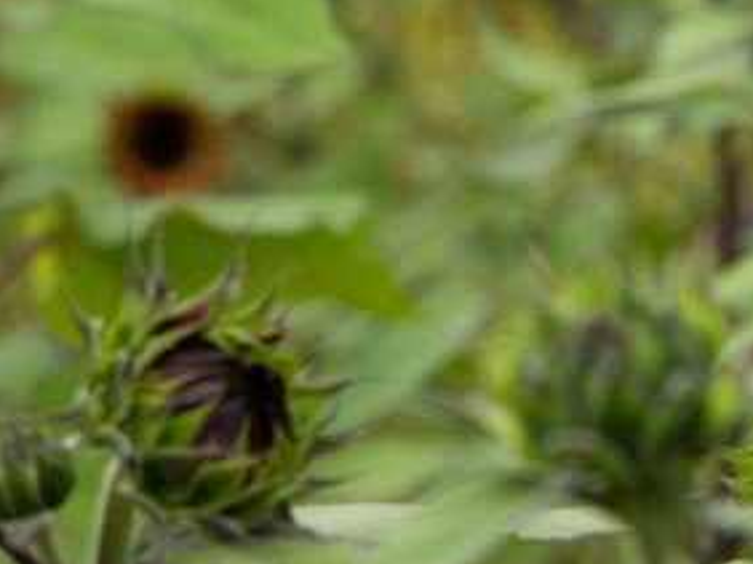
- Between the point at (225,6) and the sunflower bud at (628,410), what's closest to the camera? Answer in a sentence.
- It's the sunflower bud at (628,410).
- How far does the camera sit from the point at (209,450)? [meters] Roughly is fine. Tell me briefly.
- Around 0.96 metres.
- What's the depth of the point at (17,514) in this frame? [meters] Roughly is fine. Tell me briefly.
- Depth: 0.98 metres.
